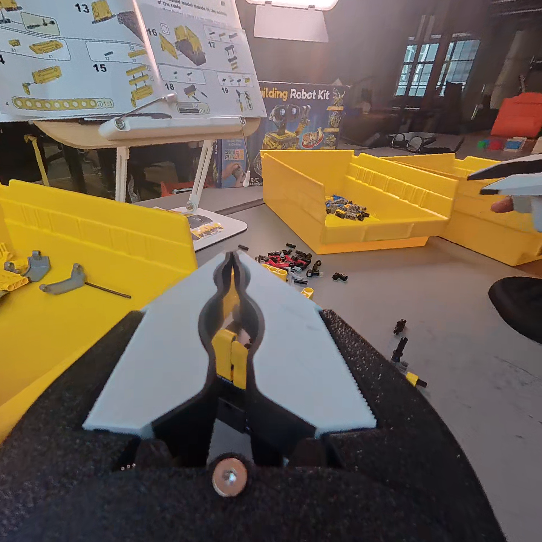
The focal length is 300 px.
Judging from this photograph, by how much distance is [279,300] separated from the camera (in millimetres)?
103

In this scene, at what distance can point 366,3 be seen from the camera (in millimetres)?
4076

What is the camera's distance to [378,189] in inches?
23.88

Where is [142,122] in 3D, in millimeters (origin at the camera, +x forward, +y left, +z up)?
(328, 144, 162)

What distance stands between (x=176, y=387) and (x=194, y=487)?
0.024m

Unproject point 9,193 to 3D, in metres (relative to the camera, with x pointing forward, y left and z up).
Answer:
(0.331, 0.311, 0.090)

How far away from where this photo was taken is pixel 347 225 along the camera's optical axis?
42.5 centimetres

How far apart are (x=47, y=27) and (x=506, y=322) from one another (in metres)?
0.541

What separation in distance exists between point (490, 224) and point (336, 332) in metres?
0.497

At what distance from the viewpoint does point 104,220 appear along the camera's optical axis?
0.296 m

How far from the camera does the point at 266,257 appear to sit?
0.428 m

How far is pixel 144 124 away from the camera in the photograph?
32.9 cm

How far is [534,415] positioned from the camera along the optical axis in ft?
0.800

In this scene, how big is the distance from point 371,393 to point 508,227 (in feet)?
1.635

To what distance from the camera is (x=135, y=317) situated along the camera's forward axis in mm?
89

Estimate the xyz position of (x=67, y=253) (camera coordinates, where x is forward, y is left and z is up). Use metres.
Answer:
(0.330, 0.240, 0.019)
